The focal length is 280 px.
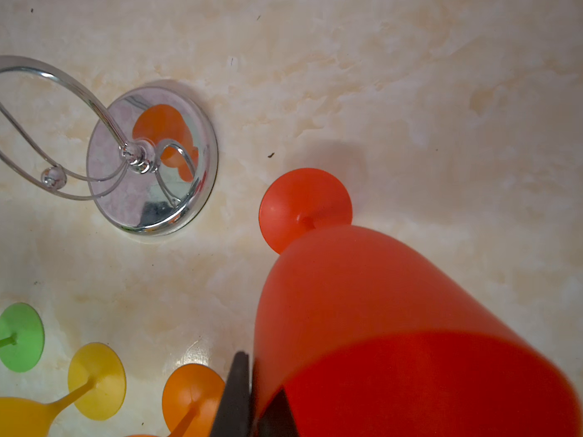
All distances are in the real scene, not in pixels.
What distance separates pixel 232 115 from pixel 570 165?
0.903ft

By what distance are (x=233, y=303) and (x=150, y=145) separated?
0.167 metres

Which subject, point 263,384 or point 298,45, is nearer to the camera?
point 263,384

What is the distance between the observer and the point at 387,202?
10.05 inches

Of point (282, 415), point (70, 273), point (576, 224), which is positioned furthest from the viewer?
point (70, 273)

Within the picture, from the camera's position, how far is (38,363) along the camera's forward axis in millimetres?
287

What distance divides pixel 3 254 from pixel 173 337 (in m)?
0.250

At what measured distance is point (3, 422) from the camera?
170 mm

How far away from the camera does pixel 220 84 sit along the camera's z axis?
0.276 metres

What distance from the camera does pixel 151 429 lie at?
0.888ft

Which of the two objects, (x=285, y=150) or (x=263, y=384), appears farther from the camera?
(x=285, y=150)

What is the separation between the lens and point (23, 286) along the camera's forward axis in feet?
0.963

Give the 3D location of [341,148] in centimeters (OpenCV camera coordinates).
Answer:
(4.3, -5.9, 26.1)

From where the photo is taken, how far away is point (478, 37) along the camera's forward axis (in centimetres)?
25.3

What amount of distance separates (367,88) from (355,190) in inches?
3.43

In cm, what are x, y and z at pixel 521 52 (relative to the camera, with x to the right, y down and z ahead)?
(18.0, -12.5, 24.9)

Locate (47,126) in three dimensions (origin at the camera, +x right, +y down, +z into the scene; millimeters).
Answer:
(-298, -105, 298)

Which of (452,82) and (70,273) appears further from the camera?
(70,273)

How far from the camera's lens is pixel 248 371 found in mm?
82

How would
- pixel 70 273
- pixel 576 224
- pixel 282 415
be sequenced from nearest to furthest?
pixel 282 415 < pixel 576 224 < pixel 70 273

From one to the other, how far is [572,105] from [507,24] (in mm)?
77

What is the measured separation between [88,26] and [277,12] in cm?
23.1

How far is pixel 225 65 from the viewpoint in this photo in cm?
27.6
